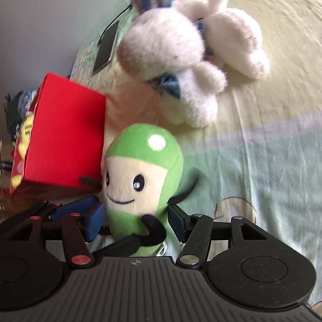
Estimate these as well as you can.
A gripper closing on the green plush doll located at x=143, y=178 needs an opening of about 7 centimeters.
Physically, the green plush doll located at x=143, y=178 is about 9 centimeters in length.
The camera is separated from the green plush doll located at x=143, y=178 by 14 centimeters.
